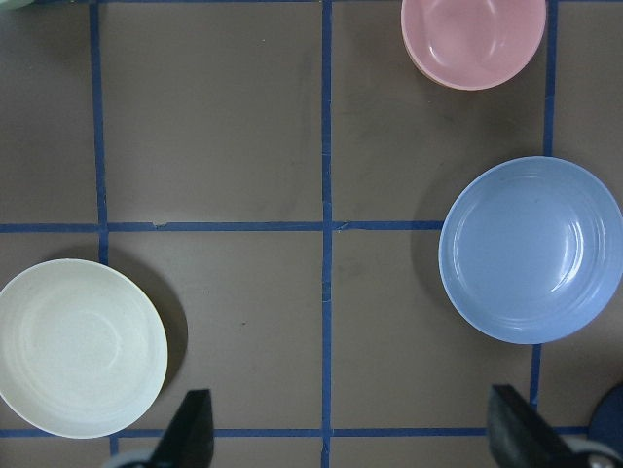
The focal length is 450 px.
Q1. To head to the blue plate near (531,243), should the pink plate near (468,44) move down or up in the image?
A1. down

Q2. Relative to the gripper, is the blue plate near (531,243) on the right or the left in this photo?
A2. right

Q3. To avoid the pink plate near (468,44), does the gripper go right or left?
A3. left

